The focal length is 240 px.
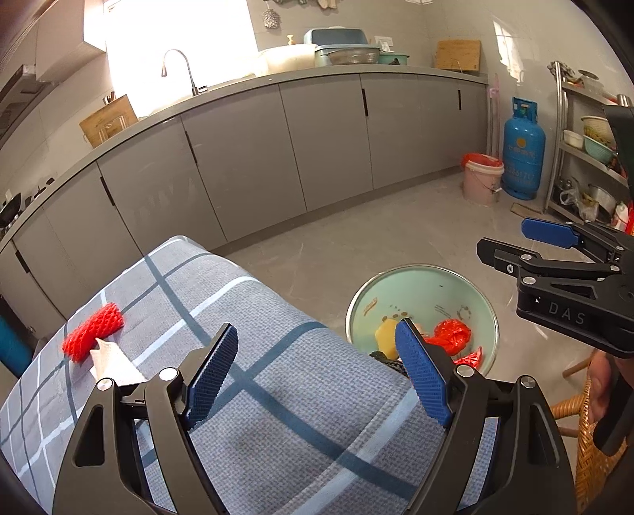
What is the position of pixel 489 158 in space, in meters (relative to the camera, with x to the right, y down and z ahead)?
(1.032, -0.597, 1.073)

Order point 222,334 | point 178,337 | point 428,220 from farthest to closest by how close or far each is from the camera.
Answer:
point 428,220 > point 178,337 > point 222,334

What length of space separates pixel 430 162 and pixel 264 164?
105.0 cm

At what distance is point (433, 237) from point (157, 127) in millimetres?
1283

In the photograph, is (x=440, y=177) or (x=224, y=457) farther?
(x=440, y=177)

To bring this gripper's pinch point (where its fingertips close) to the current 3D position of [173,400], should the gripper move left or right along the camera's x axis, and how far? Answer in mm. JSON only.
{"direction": "left", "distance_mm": 46}

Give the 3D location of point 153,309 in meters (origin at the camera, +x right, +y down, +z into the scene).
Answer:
(-0.198, 0.061, 0.250)

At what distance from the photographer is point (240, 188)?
1.02m

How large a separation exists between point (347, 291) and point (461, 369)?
2.707ft

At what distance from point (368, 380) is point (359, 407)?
2.2 cm

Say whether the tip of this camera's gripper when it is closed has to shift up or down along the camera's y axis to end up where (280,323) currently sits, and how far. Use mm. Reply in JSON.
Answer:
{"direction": "down", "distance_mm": 20}

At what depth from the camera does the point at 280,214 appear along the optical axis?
1.18 meters

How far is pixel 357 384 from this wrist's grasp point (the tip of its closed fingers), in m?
0.06

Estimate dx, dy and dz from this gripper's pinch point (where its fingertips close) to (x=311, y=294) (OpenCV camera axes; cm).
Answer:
(-1.0, 9.5, 77.7)

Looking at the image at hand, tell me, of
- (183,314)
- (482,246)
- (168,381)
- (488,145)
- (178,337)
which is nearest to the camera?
(168,381)

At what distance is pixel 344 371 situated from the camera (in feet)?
0.53

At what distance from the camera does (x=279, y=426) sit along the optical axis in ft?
0.45

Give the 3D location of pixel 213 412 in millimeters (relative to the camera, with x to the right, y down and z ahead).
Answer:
(-77, 116, 150)

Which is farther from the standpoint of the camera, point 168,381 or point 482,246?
point 482,246

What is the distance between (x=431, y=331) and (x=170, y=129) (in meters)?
1.09

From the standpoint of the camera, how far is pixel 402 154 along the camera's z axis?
1.25m

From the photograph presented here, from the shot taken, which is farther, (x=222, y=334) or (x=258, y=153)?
(x=258, y=153)

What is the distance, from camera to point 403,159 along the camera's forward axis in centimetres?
127.2

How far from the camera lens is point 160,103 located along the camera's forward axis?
3.345 feet

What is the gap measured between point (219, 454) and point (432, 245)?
106.4 cm

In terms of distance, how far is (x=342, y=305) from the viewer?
844mm

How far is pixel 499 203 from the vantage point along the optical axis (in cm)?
115.3
